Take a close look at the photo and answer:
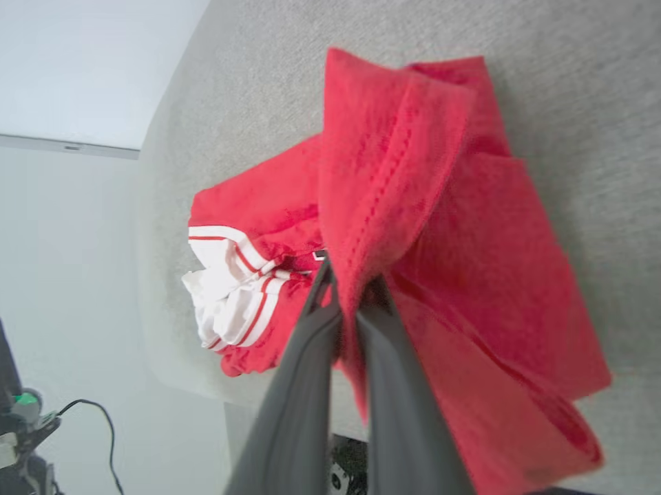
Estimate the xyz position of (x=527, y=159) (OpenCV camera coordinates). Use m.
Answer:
(0.081, -0.037, 0.134)

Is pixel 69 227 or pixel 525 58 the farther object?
pixel 69 227

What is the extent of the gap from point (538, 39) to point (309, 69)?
14.7 centimetres

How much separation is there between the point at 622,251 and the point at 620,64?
66 millimetres

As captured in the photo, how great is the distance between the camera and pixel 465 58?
0.468 ft

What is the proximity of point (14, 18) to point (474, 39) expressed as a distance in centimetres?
80.9

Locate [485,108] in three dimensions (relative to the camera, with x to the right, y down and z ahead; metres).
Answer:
(0.065, -0.058, 0.137)

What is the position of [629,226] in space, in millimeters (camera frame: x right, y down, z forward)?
(106, -7, 112)

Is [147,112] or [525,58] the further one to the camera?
[147,112]

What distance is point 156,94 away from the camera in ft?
2.666

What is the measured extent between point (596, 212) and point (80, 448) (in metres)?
1.070

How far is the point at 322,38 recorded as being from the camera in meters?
0.219

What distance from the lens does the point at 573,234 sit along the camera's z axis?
0.124 metres

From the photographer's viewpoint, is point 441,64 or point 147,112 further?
point 147,112

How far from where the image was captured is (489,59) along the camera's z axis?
0.140 metres

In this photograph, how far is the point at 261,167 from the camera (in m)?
0.268

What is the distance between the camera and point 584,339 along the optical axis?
0.124 meters

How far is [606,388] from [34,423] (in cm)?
44.0

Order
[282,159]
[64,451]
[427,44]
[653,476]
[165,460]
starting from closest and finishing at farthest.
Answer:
[653,476]
[427,44]
[282,159]
[64,451]
[165,460]

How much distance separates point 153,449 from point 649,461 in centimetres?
106.8

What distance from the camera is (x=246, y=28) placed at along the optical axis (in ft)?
1.006

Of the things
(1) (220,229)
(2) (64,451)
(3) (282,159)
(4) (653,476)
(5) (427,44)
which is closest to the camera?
(4) (653,476)

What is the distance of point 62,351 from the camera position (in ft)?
2.746
